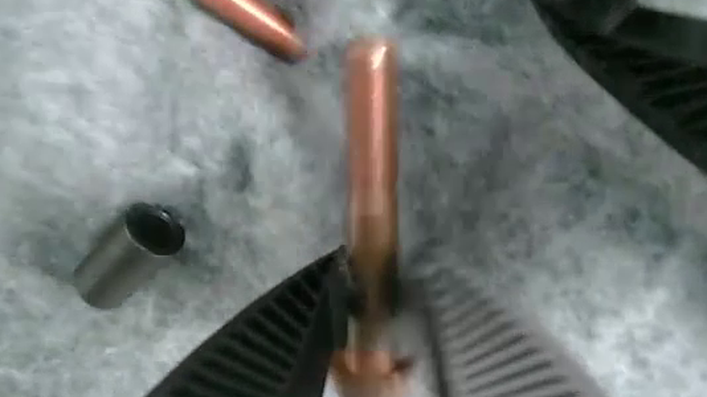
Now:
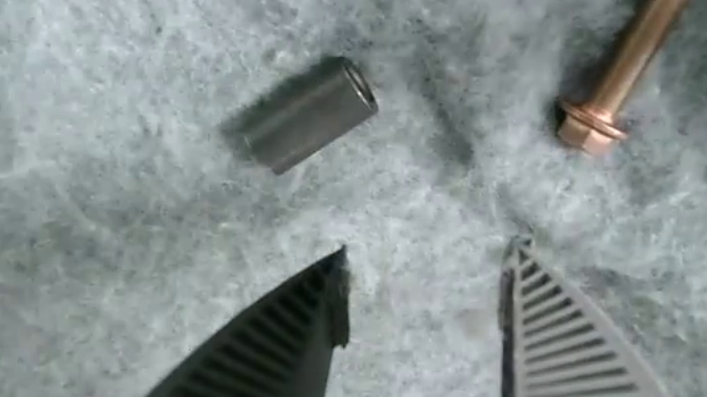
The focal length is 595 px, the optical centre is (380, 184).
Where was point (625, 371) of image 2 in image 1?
on the gripper
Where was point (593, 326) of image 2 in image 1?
on the gripper
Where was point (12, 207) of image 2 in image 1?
out of view
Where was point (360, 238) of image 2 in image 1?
hidden
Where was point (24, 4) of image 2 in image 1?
out of view
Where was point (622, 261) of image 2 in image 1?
hidden
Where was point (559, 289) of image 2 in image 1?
on the gripper
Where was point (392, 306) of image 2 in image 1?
hidden
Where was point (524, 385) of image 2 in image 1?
on the gripper
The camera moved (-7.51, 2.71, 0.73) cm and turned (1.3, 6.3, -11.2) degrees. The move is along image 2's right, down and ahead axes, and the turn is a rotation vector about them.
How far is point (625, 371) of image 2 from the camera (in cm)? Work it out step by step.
Same point in image 1: it moves with the camera, so can't triangulate
Depth by eye: about 8.7 cm
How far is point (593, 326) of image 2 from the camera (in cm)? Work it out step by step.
Same point in image 1: it moves with the camera, so can't triangulate
Depth by eye: about 9.8 cm
